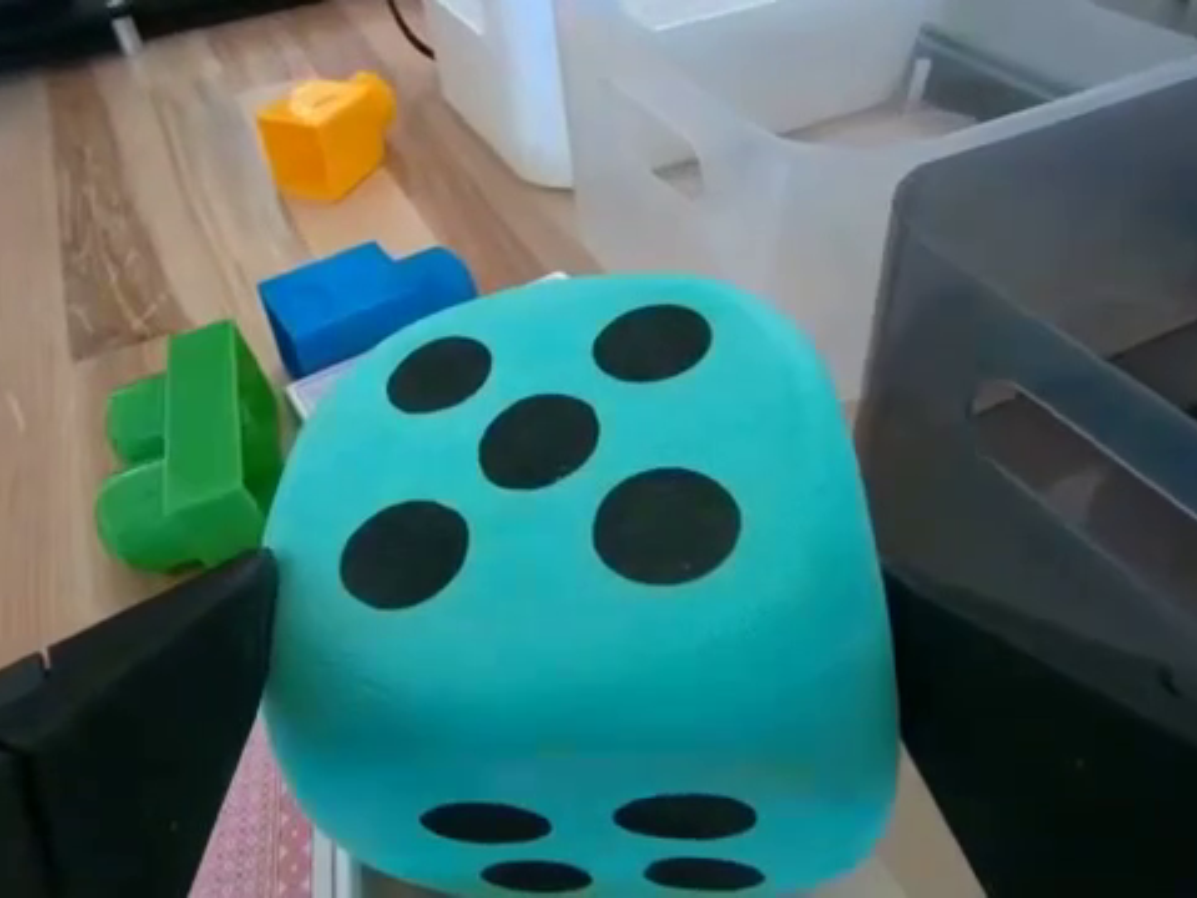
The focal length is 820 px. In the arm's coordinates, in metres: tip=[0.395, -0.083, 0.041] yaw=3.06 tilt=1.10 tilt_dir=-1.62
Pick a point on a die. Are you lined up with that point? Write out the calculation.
Die: pixel (577, 607)
Where the gripper would land, going straight down: (576, 590)
Offset right in the picture ≈ 0.000 m
Offset up in the picture ≈ -0.008 m
Picture right, in the arm's axes = (cos(yaw), sin(yaw)) = (cos(3.06), sin(3.06)) = (-0.997, 0.082)
Picture up, in the arm's axes = (-sin(yaw), cos(yaw)) = (-0.082, -0.997)
Move = offset right * picture right + offset up * picture up = 0.000 * (-0.997, 0.082) + (-0.008) * (-0.082, -0.997) = (0.001, 0.008) m
New position = tip + move = (0.395, -0.083) + (0.001, 0.008) = (0.396, -0.075) m
Length of the move = sqrt(0.001^2 + 0.008^2) = 0.008 m
Lined up (within 0.02 m)? 0.008 < 0.02, so yes
